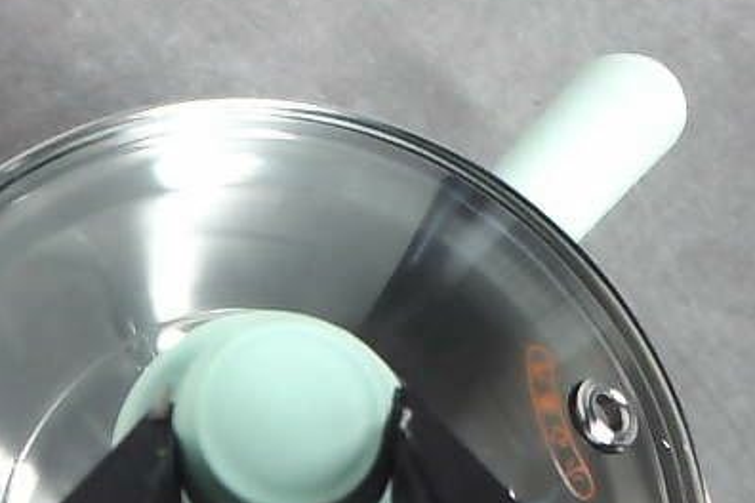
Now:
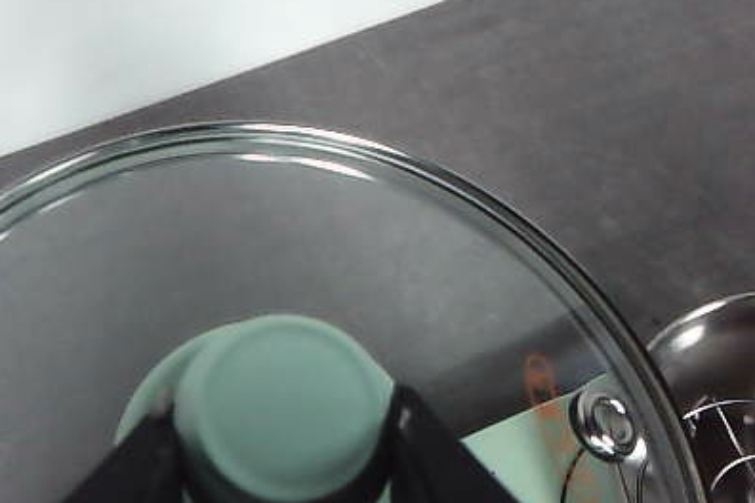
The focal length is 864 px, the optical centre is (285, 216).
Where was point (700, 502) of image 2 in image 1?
moved
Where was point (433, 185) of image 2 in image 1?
moved
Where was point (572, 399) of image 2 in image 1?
moved
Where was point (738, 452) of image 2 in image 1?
hidden
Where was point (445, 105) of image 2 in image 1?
out of view
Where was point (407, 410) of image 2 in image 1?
on the gripper
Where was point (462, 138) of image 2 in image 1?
out of view
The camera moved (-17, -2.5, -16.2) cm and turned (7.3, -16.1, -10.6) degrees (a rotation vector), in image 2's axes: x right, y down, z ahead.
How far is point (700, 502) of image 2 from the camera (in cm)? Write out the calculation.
Match in image 1: it moved, so can't triangulate
Estimated depth ≈ 15.9 cm
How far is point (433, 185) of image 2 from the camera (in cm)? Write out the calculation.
Match in image 1: it moved, so can't triangulate
Estimated depth ≈ 18.2 cm
